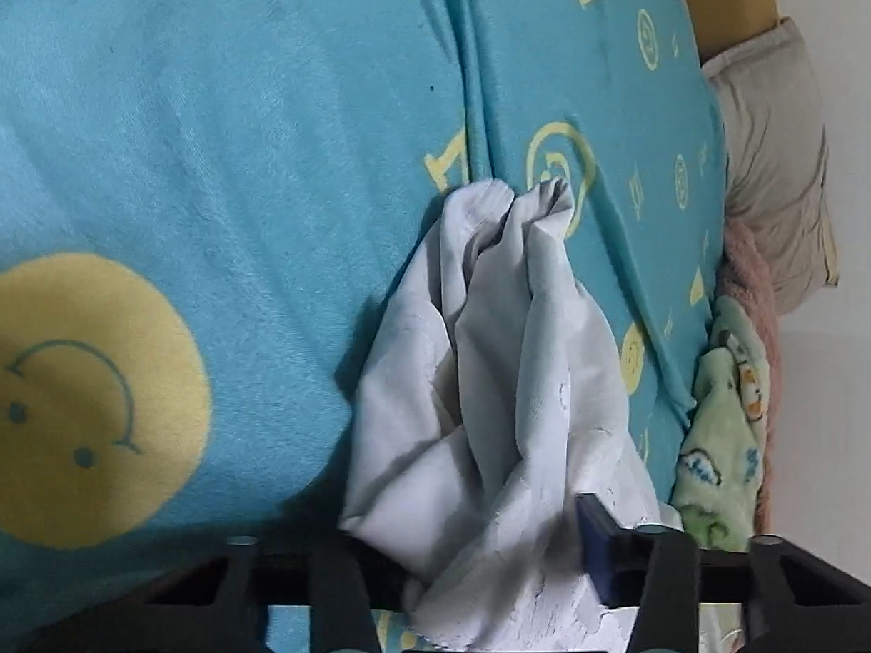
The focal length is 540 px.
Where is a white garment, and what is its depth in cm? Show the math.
Position in the image: (491, 412)
Opposite edges: (357, 400), (627, 426)
Apparent size = √((627 - 357)² + (426 - 400)²) = 271 px
Actual size ≈ 8.9 cm
Depth = focal length · actual size / apparent size = 540 · 8.9 / 271 = 17.7 cm
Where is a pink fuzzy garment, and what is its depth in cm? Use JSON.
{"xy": [744, 274], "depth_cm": 97.6}
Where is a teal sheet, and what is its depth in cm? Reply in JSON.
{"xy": [201, 123], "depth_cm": 12.0}
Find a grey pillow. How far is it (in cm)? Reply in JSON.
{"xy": [764, 84], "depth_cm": 81.5}
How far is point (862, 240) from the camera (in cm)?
112.4
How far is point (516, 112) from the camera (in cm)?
26.3
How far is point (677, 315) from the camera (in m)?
0.68
